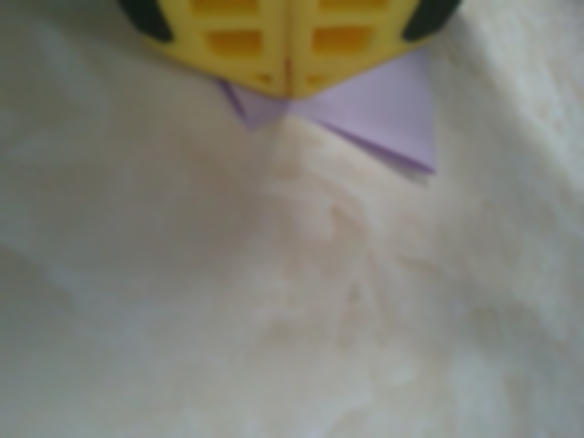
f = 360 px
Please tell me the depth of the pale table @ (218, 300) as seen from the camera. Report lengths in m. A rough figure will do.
It's about 0.07 m away.

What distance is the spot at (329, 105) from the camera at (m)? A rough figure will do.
The spot at (329, 105) sits about 0.10 m away.

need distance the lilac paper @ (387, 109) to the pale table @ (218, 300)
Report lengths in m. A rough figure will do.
Looks like 0.08 m.

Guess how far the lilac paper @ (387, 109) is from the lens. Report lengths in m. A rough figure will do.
0.12 m.

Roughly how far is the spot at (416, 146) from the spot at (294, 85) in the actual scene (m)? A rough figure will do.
roughly 0.06 m

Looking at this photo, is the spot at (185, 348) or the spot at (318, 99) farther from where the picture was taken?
The more distant is the spot at (318, 99).

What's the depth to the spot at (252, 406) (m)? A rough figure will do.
About 0.07 m from the camera.

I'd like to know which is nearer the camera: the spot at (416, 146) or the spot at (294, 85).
The nearer one is the spot at (294, 85).

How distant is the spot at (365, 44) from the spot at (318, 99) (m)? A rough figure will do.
It's about 0.03 m.

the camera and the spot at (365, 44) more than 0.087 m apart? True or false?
False

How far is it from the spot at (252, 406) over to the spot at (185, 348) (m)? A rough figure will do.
About 0.02 m apart.

